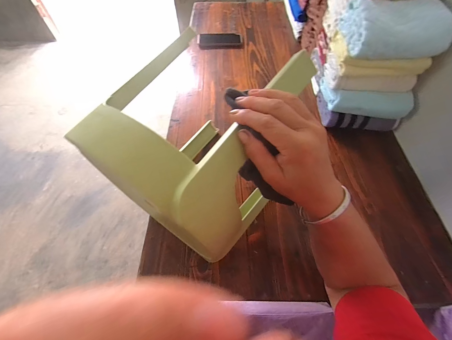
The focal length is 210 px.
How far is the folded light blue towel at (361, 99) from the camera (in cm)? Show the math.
Edge pixels: (320, 92), (413, 106)
Physical size ≈ 23.8 cm
Apparent size = √((413 - 320)² + (106 - 92)²) = 94 px
Distance = focal length · physical size / apparent size = 210 · 23.8 / 94 = 53.2 cm
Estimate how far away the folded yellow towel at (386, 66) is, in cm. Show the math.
Edge pixels: (329, 42), (426, 70)
Physical size ≈ 22.5 cm
Apparent size = √((426 - 329)² + (70 - 42)²) = 101 px
Distance = focal length · physical size / apparent size = 210 · 22.5 / 101 = 46.8 cm
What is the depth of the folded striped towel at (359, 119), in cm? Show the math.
Edge pixels: (315, 97), (400, 124)
Physical size ≈ 24.1 cm
Apparent size = √((400 - 315)² + (124 - 97)²) = 89 px
Distance = focal length · physical size / apparent size = 210 · 24.1 / 89 = 56.9 cm
